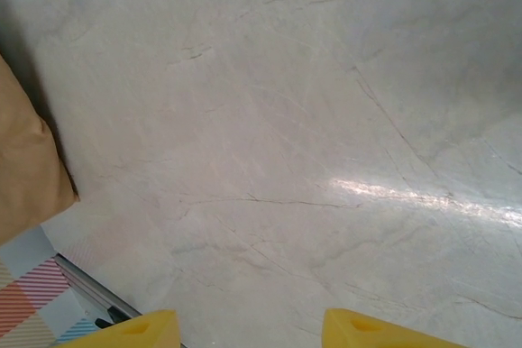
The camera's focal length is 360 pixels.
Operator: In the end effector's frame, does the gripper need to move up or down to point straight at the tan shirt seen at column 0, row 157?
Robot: down
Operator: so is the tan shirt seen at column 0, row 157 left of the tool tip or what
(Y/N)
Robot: Y
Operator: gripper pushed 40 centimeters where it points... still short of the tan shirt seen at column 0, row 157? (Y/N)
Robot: N
